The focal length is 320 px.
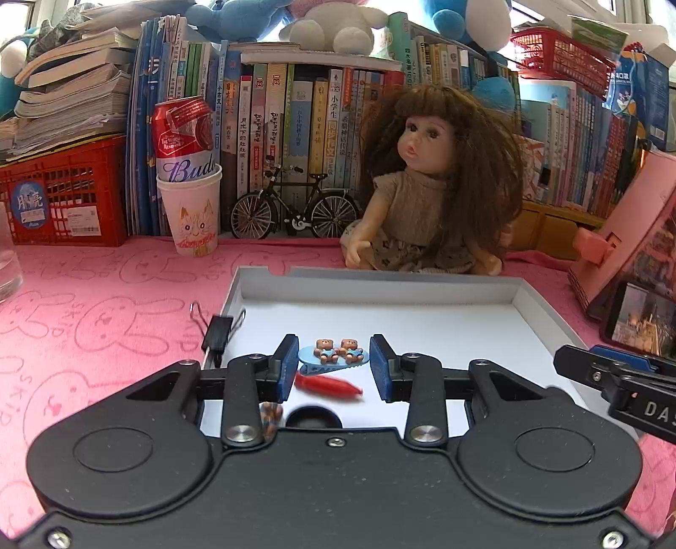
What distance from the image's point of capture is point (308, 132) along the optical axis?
0.399 m

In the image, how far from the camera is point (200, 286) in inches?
11.76

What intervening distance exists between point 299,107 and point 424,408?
1.328ft

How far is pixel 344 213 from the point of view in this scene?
416 mm

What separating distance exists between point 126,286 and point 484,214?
0.388m

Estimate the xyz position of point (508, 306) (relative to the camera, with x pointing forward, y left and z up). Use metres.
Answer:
(0.315, -0.194, -0.046)

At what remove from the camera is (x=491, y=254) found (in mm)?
324

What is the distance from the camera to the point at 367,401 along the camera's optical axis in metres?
0.198

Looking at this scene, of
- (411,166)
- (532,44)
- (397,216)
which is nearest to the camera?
(411,166)

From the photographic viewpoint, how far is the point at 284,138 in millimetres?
392

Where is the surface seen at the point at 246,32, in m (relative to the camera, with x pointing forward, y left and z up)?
(0.336, 0.125, 0.324)

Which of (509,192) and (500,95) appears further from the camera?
(500,95)

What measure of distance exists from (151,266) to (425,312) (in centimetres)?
30.4

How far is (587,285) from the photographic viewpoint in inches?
12.61

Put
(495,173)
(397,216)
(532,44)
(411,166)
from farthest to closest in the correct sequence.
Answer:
1. (532,44)
2. (397,216)
3. (411,166)
4. (495,173)

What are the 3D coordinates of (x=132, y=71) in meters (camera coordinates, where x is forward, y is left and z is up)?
(0.280, 0.259, 0.248)

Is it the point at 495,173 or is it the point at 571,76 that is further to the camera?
the point at 571,76

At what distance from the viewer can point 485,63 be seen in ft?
1.235

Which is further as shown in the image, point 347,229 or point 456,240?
point 347,229

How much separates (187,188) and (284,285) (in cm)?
14.8

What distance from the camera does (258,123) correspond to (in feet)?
1.228

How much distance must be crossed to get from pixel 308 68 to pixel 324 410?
39.1cm

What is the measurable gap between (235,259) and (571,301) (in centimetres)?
44.8
